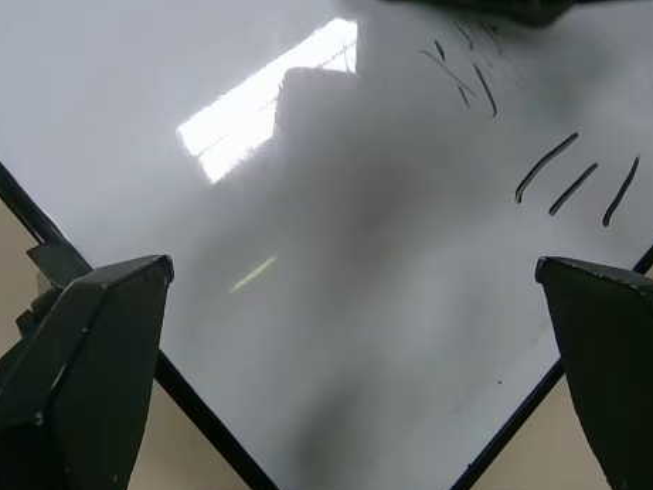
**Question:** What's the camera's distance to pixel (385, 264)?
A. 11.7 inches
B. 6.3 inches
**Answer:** B. 6.3 inches

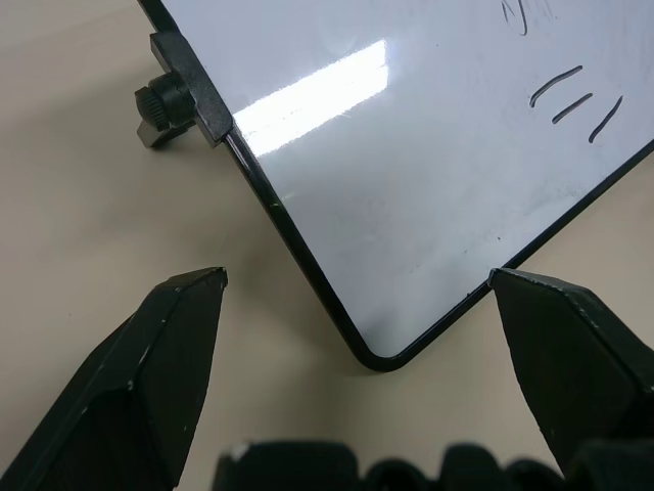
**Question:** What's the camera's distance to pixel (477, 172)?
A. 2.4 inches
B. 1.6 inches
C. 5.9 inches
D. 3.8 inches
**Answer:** C. 5.9 inches

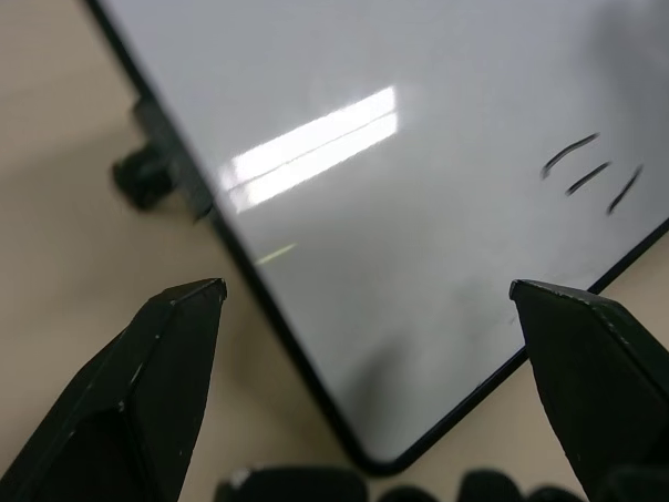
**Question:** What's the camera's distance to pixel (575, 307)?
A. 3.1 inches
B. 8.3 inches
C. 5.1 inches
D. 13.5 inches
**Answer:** A. 3.1 inches

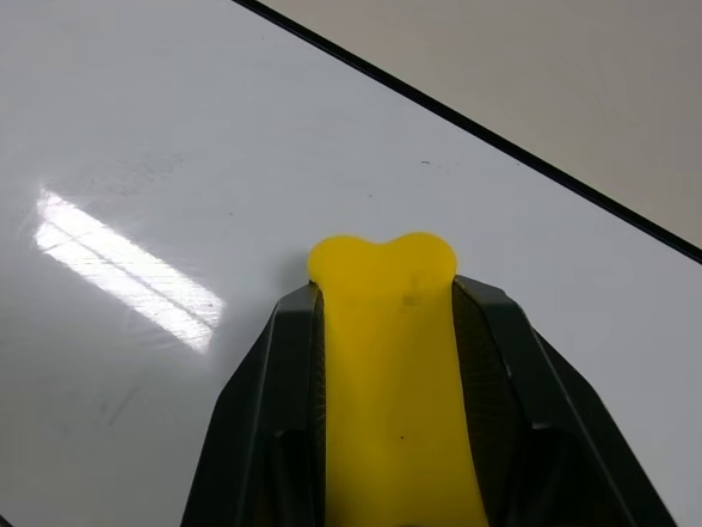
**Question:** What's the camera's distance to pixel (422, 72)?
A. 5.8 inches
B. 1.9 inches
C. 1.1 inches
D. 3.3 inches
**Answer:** A. 5.8 inches

